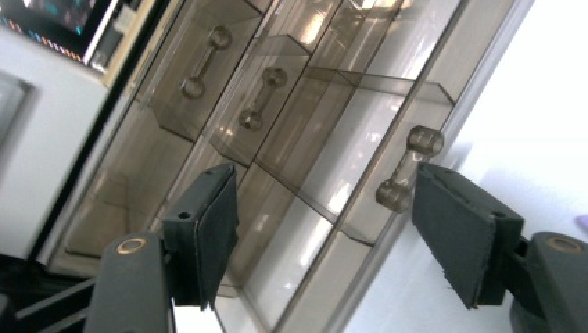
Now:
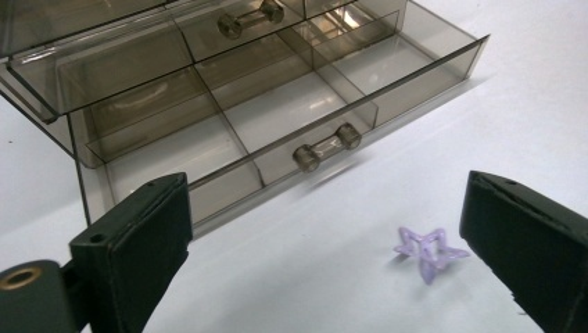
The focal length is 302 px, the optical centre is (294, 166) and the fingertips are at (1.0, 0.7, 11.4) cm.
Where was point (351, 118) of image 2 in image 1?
[418, 113]
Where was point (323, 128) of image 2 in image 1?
[392, 150]
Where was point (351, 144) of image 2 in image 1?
[433, 149]
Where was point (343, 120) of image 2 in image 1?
[407, 127]
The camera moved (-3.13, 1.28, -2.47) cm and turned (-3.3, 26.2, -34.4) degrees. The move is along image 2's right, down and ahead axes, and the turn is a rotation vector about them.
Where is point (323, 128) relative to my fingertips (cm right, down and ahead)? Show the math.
Same point in image 1: (392, 150)
Lens distortion: small
Without the rotation = (392, 150) rotated by (3.3, -26.2, 34.4) degrees = (256, 150)
Parallax in x = 256 − 323 = -67 px
Pixels from centre = 256 − 294 = -38 px
Depth = (focal length × move right − pixels from centre × move ahead) ÷ parallax = (302 × (-3.13) − (-38) × (-2.47)) ÷ (-67) = (-945.26 − 93.86) ÷ (-67) = -1039.12 ÷ (-67) = 15.5 cm
Right of the camera = (x − centre x) × depth ÷ focal length = (323 − 294) × 15.5 ÷ 302 = 1.5 cm
Down from the camera = (y − centre y) × depth ÷ focal length = (128 − 166) × 15.5 ÷ 302 = -2.0 cm
Offset = (right, down, depth) − fingertips = (1.5, -2.0, 15.5) − (1.0, 0.7, 11.4) = (0.5, -2.7, 4.1) cm
Between the fingers? no
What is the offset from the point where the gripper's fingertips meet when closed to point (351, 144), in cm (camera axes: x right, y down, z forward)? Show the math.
Same point in image 1: (433, 149)
Lens distortion: small
Without the rotation = (433, 149) rotated by (3.3, -26.2, 34.4) degrees = (285, 170)
Parallax in x = 285 − 351 = -66 px
Pixels from centre = 285 − 294 = -9 px
Depth = (focal length × move right − pixels from centre × move ahead) ÷ parallax = (302 × (-3.13) − (-9) × (-2.47)) ÷ (-66) = (-945.26 − 22.23) ÷ (-66) = -967.49 ÷ (-66) = 14.7 cm
Right of the camera = (x − centre x) × depth ÷ focal length = (351 − 294) × 14.7 ÷ 302 = 2.8 cm
Down from the camera = (y − centre y) × depth ÷ focal length = (144 − 166) × 14.7 ÷ 302 = -1.1 cm
Offset = (right, down, depth) − fingertips = (2.8, -1.1, 14.7) − (1.0, 0.7, 11.4) = (1.8, -1.8, 3.3) cm
Between the fingers? no
